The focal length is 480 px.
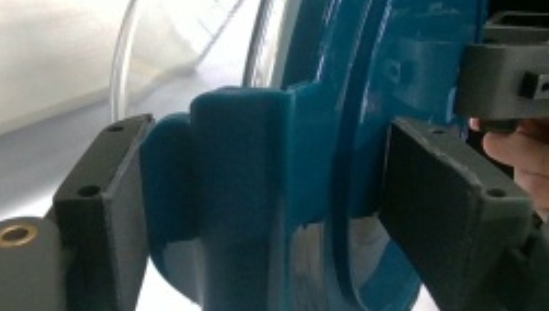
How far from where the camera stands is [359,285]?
0.408 ft

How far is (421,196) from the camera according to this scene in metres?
0.10

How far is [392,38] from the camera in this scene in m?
0.11

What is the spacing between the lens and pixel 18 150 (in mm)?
266

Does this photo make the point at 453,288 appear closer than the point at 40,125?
Yes

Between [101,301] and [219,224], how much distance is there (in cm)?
2.6

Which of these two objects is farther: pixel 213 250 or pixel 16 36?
pixel 16 36

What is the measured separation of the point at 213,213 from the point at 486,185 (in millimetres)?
49

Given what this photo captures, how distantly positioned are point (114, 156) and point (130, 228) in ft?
0.04

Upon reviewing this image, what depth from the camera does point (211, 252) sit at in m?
0.09

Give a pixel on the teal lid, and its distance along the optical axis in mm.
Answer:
[390,121], 116 mm

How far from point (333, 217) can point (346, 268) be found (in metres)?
0.01

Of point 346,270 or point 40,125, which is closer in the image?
point 346,270

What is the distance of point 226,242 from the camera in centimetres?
9.2

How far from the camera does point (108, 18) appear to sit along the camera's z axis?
35.2cm

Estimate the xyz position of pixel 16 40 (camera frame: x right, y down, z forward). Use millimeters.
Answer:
(-164, -73, 291)

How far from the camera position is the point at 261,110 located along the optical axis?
0.08 m

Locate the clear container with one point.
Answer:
[195, 1]

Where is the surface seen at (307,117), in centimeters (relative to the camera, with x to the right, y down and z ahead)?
(0.6, -0.7, 8.7)
